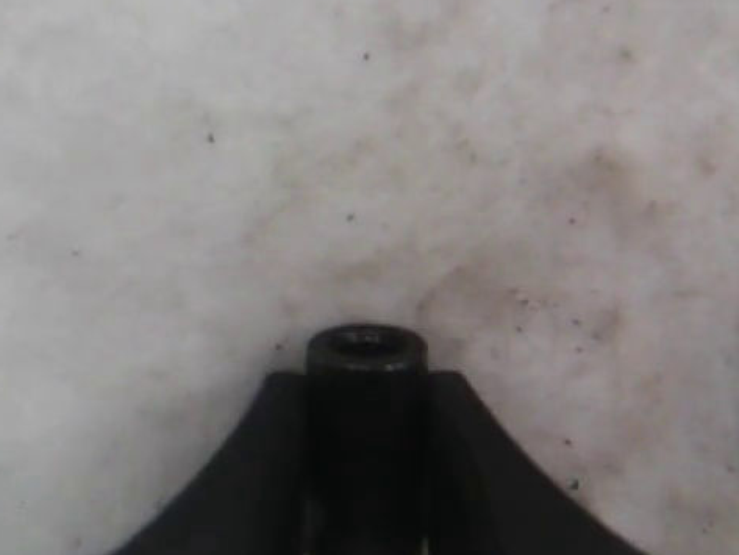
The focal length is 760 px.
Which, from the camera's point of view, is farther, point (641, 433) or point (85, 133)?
point (641, 433)

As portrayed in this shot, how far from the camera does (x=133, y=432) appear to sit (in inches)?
4.61

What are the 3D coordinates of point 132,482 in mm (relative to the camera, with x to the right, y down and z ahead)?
(-36, 31, 119)

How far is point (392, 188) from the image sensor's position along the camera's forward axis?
0.113 m

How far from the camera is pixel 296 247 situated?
0.113 metres

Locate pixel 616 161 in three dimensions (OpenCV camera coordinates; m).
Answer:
(0.038, -0.018, 0.116)

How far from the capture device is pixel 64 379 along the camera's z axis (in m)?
0.113

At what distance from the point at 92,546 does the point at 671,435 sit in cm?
9.4

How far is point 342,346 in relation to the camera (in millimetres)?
111

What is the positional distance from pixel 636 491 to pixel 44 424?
9.5cm

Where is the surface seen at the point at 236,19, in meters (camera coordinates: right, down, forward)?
(-0.018, -0.036, 0.103)

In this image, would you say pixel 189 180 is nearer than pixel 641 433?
Yes

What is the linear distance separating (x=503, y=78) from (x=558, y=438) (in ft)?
0.193

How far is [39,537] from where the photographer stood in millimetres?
119

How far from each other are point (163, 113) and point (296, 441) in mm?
48

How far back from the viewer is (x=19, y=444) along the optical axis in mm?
115

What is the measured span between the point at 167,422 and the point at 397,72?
62mm

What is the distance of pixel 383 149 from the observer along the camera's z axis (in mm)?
111

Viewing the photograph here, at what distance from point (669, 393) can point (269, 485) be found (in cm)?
7.4

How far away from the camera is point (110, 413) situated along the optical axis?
0.116 metres
